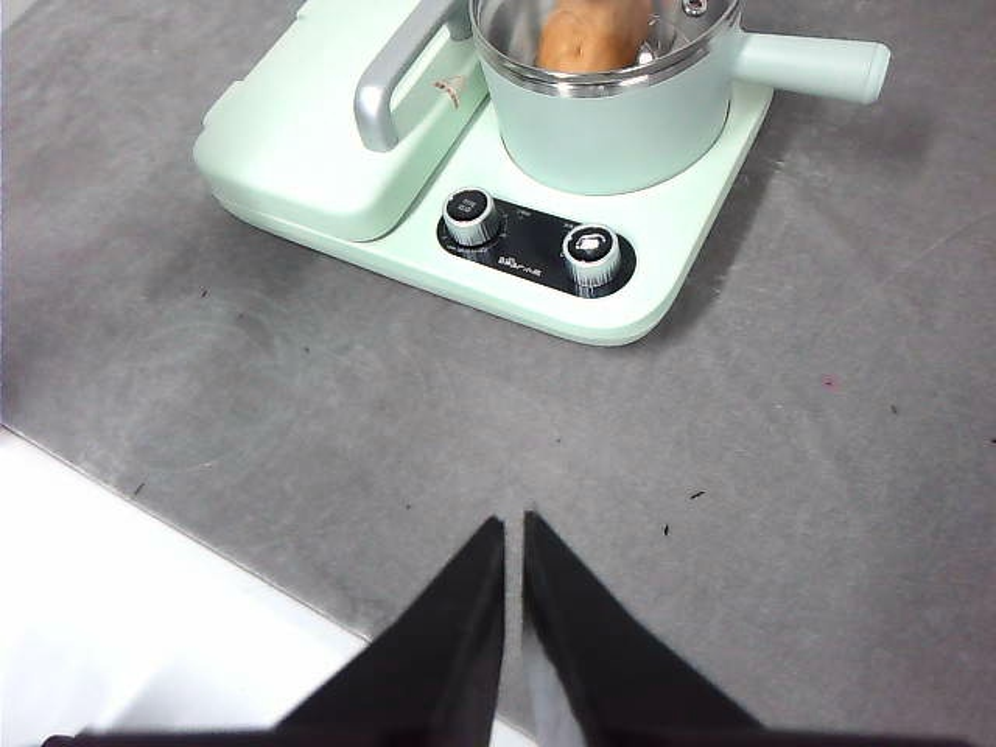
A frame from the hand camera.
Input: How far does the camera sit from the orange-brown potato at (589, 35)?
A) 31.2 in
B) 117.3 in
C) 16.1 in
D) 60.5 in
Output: C) 16.1 in
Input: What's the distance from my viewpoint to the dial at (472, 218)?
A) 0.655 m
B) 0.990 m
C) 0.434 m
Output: C) 0.434 m
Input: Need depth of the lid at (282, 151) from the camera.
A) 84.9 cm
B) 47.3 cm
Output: B) 47.3 cm
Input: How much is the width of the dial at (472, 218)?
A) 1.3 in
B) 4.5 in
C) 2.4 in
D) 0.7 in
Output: A) 1.3 in
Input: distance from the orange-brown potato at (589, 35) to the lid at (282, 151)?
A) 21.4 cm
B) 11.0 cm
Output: A) 21.4 cm
